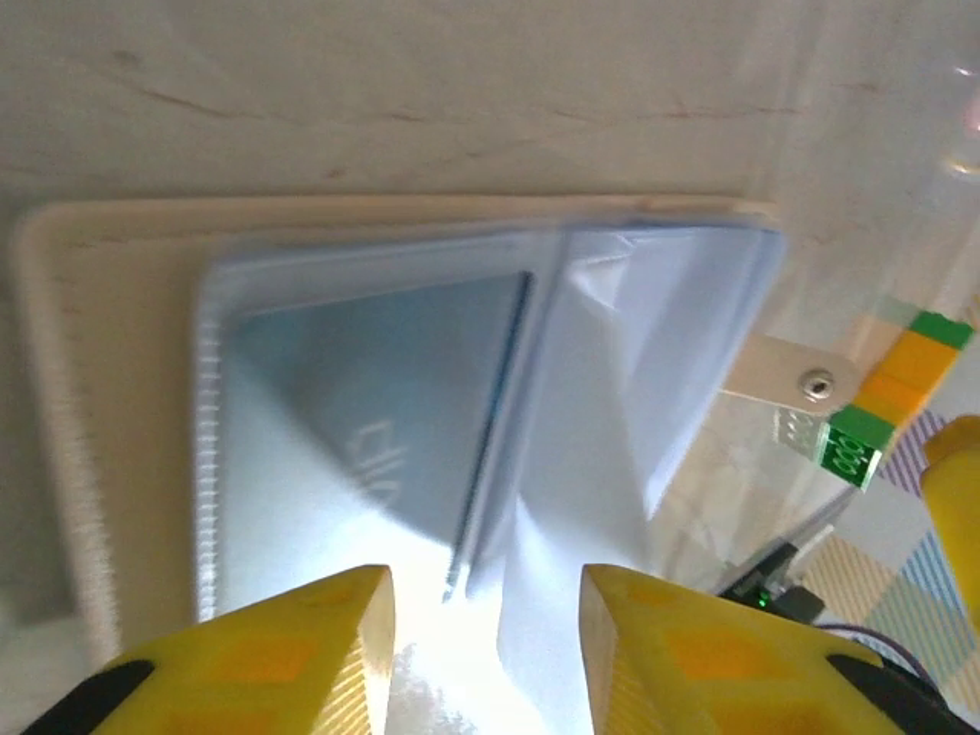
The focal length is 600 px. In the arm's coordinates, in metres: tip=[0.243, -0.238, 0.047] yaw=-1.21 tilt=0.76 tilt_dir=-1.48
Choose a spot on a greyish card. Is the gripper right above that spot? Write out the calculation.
Greyish card: pixel (366, 405)
Going straight down, the gripper lands at: (374, 488)
Error right in the picture ≈ 0.001 m
Error up in the picture ≈ 0.019 m
Picture right, in the arm's axes = (cos(yaw), sin(yaw)) = (cos(-1.21), sin(-1.21)) = (0.353, -0.936)
Picture up, in the arm's axes = (-sin(yaw), cos(yaw)) = (0.936, 0.353)
Move = error right × picture right + error up × picture up = 0.001 × (0.353, -0.936) + 0.019 × (0.936, 0.353) = (0.018, 0.006) m
Target = tip + move = (0.243, -0.238) + (0.018, 0.006) = (0.261, -0.232) m
Length of the move = √(0.018² + 0.006²) = 0.019 m
Lined up (within 0.02 m)? 0.019 < 0.02, so yes
